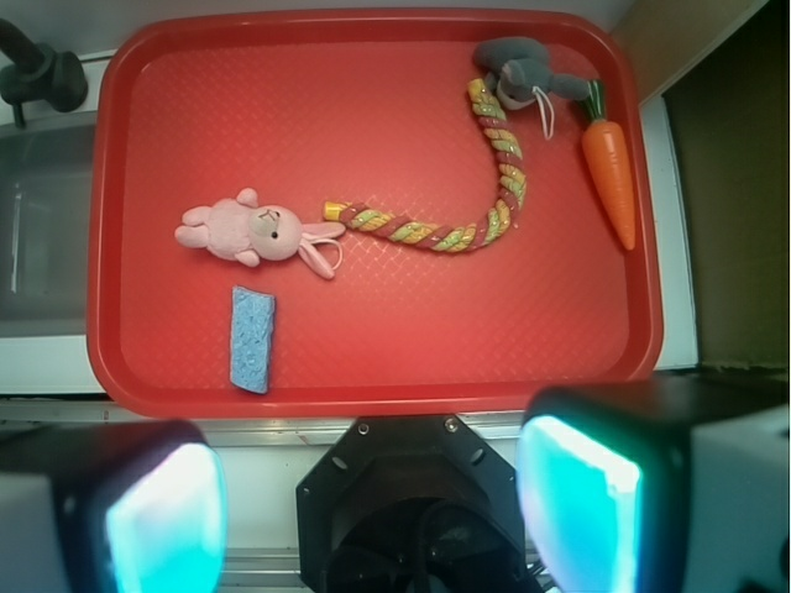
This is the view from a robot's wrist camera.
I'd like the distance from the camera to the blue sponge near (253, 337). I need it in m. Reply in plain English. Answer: The blue sponge near (253, 337) has a depth from the camera of 0.282 m.
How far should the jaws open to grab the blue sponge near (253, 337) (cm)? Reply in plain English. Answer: The true width of the blue sponge near (253, 337) is 2.9 cm.
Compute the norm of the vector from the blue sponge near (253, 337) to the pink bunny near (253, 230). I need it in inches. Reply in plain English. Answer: The direct distance between the blue sponge near (253, 337) and the pink bunny near (253, 230) works out to 2.9 in.
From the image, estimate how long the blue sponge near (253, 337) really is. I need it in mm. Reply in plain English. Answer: A ruler laid along the blue sponge near (253, 337) would read about 69 mm.
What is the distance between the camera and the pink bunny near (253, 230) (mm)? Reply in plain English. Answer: The pink bunny near (253, 230) appears at a camera distance of 282 mm.
